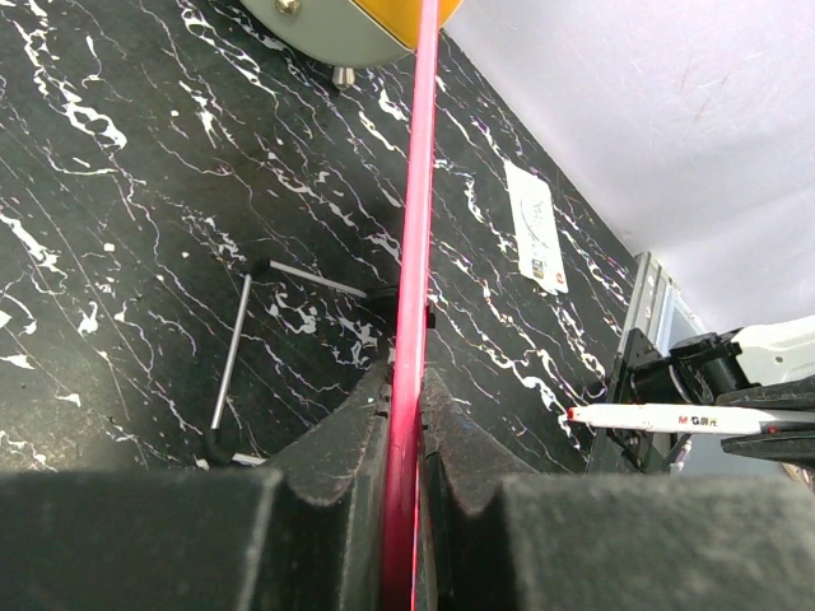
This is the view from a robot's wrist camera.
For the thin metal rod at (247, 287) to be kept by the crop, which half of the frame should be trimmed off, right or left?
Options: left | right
right
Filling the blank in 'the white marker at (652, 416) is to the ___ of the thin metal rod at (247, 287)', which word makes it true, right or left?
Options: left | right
right
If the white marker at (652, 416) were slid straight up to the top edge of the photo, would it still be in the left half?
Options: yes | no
no
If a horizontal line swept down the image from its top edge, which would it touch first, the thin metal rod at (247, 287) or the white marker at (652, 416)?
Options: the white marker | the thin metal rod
the thin metal rod
